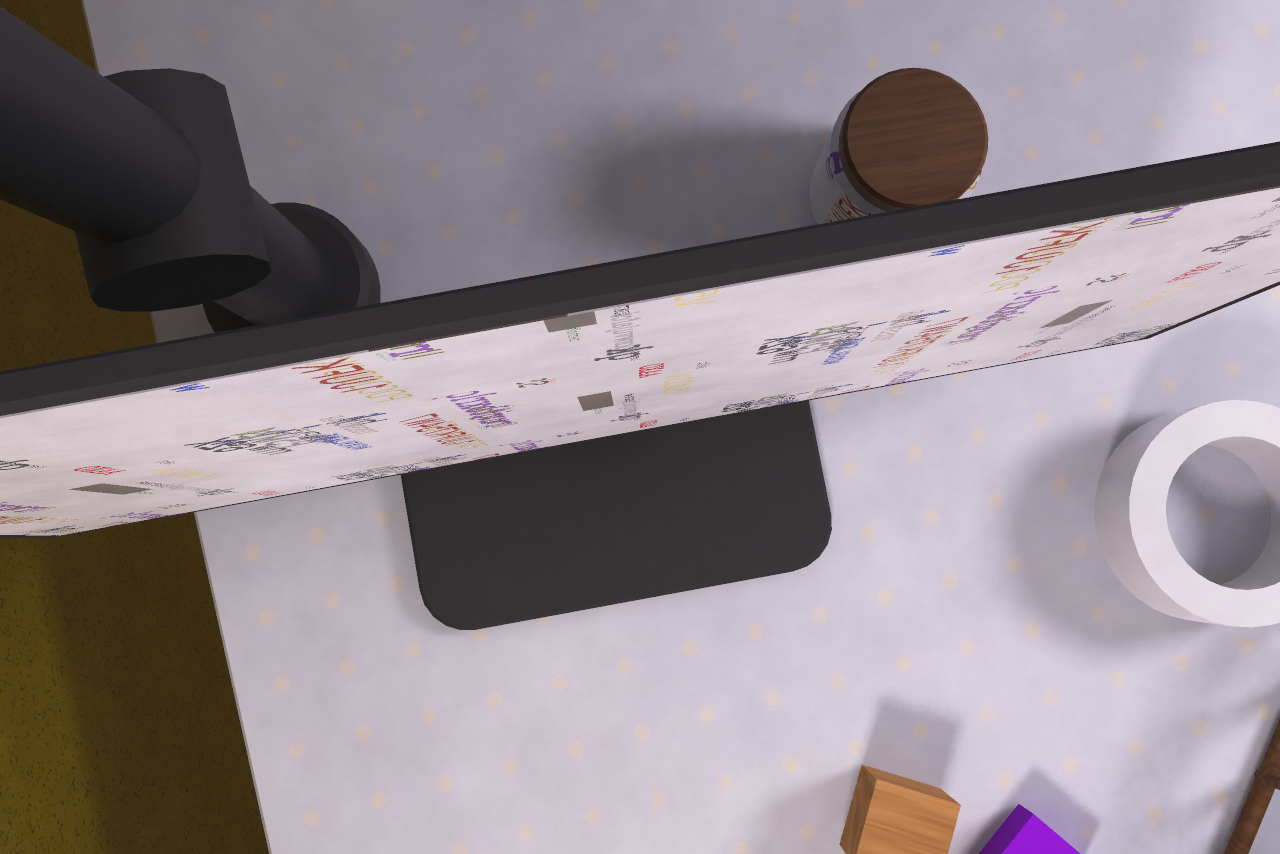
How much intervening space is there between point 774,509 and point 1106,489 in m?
0.174

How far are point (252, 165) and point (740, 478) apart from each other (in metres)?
0.317

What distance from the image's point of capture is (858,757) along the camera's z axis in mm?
655

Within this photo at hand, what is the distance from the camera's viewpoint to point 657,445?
66.1cm

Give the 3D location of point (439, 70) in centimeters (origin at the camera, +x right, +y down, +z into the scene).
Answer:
(-11.1, -19.7, 69.1)

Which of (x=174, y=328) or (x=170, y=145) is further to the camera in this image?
(x=174, y=328)

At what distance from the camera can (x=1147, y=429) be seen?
0.649 meters

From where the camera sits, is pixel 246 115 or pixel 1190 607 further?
pixel 246 115

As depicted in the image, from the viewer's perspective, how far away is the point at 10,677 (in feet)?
2.179

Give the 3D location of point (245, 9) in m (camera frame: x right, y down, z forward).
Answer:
(-0.219, -0.232, 0.694)

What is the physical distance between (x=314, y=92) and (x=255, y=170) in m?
0.054

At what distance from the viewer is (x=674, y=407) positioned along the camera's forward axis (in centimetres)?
51.1

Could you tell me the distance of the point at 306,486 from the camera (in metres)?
0.560

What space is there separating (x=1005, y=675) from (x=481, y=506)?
0.290 meters

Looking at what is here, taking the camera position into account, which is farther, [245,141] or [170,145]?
[245,141]

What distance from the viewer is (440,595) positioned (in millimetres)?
654

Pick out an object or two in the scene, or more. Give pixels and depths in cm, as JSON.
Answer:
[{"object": "jar", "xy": [900, 147], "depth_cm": 58.3}]

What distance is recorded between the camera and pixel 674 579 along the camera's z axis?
654 mm
